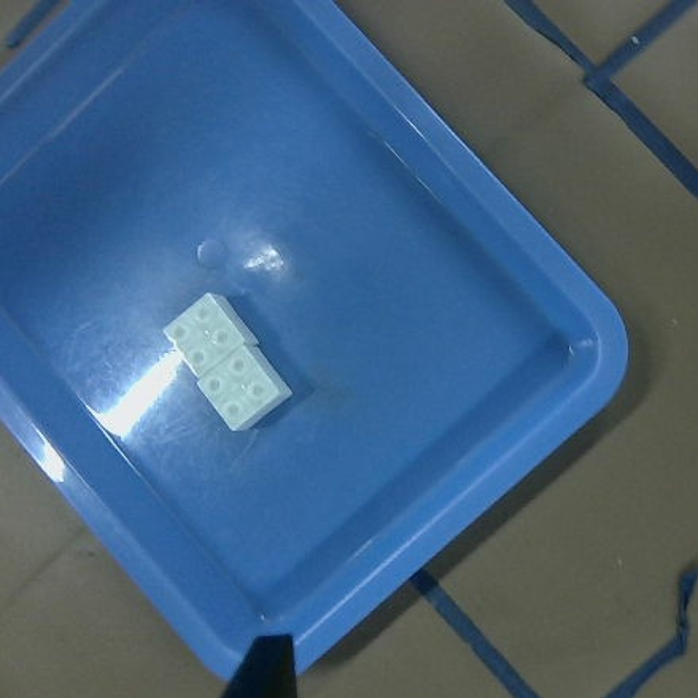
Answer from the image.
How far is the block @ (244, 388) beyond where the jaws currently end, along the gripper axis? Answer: Approx. 0.220 meters
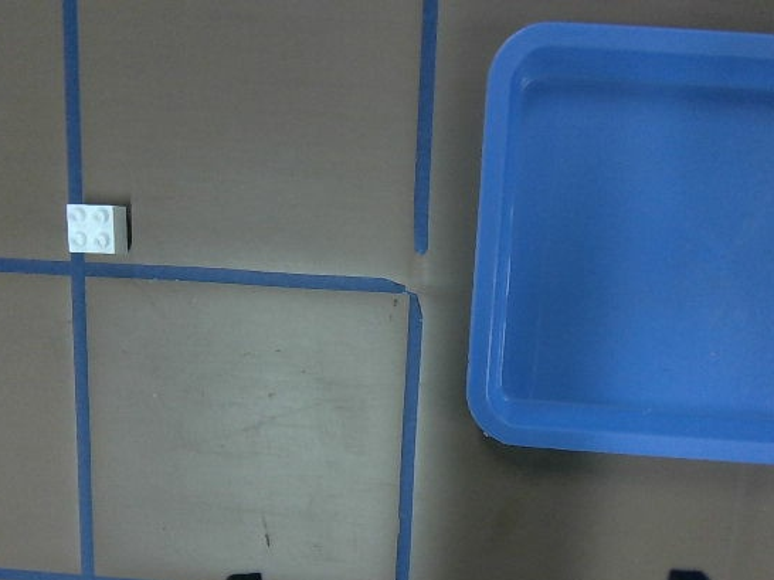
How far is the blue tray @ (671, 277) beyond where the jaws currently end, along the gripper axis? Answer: Approx. 0.301 meters
